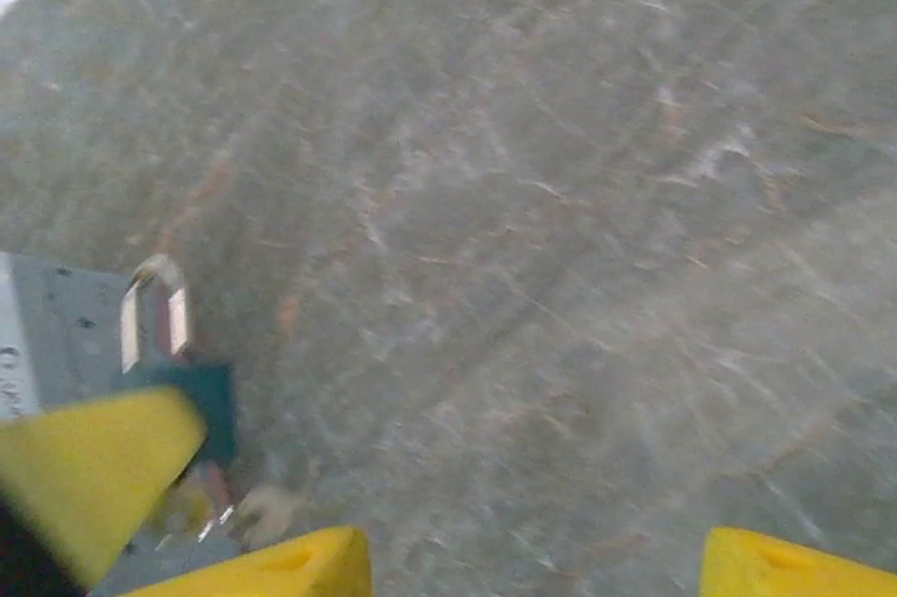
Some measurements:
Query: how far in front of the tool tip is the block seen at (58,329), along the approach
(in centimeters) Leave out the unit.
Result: 18.6
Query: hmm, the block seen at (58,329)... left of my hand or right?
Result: left
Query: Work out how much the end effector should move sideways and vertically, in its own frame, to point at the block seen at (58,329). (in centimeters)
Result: left by 21.4; down by 5.8
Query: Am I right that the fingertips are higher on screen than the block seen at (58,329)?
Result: no
